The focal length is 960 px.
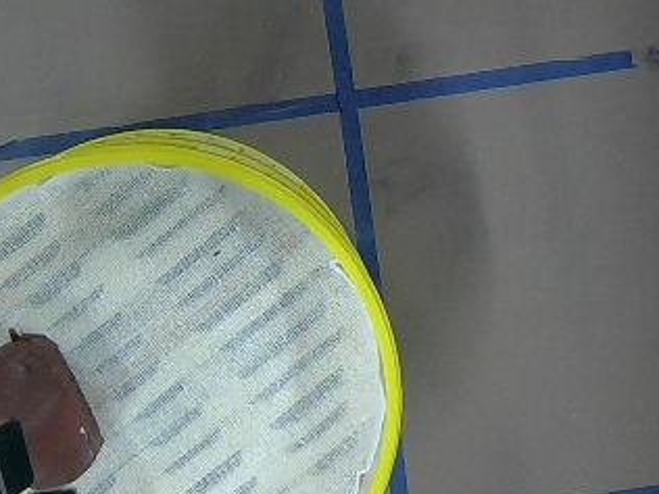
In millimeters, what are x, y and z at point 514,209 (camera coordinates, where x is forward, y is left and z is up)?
(524, -99, 21)

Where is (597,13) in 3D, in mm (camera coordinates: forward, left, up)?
(507, -143, 124)

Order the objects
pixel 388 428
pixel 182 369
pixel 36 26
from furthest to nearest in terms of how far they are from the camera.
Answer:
pixel 36 26
pixel 182 369
pixel 388 428

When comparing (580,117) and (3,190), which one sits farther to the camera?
(580,117)

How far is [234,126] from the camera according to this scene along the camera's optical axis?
1.667ft

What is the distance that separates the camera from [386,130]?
1.683 feet

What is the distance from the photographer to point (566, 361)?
540 millimetres

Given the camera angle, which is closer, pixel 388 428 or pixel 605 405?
pixel 388 428

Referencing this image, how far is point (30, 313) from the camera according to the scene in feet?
1.428

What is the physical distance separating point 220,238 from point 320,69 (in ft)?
0.409

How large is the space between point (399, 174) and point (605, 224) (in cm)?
11.5

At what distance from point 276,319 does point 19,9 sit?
21.6 cm

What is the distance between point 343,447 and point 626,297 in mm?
189

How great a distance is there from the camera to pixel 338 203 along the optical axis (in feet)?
1.699

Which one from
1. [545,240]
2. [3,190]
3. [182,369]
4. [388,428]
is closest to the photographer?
[3,190]

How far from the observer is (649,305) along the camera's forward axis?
53.6 cm

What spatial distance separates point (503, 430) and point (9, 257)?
28.1 centimetres

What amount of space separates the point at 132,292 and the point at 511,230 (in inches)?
8.25

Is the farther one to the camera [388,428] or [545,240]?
[545,240]

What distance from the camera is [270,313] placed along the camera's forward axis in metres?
0.439

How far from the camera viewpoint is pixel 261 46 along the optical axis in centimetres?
50.2

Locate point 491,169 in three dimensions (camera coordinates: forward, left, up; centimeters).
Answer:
(51.9, -8.7, 4.2)

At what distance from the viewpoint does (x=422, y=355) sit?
1.757 feet
